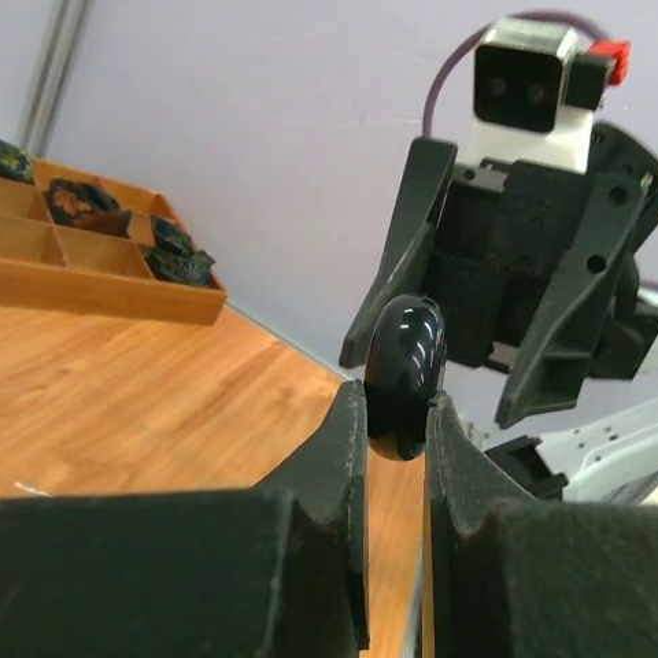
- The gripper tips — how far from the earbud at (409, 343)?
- It's 1.8 cm.
